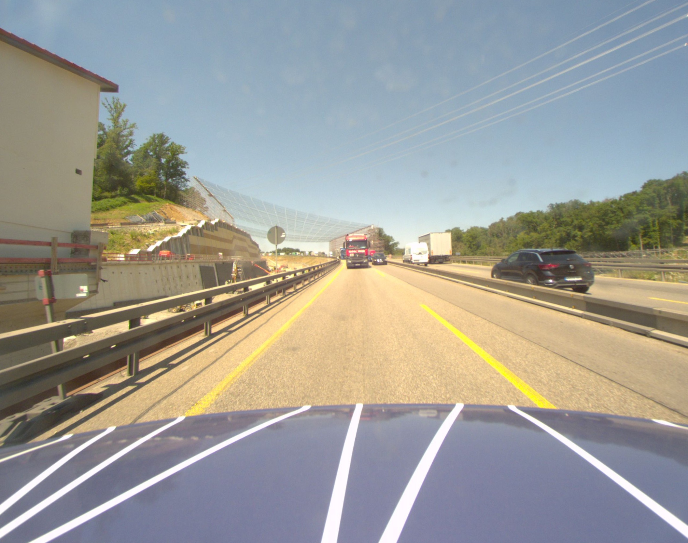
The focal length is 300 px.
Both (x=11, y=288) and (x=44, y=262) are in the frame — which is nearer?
(x=11, y=288)

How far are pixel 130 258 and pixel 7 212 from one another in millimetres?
42609

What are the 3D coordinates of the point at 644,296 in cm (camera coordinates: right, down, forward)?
(962, 80, 895)

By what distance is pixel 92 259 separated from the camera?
444 inches

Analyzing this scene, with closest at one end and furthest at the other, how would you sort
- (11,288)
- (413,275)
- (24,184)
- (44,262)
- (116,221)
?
(11,288), (24,184), (44,262), (413,275), (116,221)

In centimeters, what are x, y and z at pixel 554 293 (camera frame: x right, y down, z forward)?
(625, 65, 841)

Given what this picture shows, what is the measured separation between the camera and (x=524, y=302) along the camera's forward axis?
27.4 feet

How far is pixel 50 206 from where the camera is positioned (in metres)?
10.3

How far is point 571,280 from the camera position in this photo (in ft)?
25.5

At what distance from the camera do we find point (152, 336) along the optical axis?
13.9ft

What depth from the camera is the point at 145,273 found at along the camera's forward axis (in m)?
49.6

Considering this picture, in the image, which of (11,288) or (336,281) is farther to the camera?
(336,281)

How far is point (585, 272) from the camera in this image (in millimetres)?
7538

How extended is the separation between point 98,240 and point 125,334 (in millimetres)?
9799

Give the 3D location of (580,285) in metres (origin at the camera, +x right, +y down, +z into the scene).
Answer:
(6.30, 0.38, 7.53)

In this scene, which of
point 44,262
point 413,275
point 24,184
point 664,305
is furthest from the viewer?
point 413,275

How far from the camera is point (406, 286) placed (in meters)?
14.4

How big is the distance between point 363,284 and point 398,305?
23.0 ft

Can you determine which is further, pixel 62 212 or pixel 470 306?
pixel 62 212

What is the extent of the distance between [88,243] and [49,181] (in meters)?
2.25

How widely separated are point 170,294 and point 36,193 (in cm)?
5262

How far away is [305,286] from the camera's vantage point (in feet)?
54.4

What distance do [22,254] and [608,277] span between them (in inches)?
664
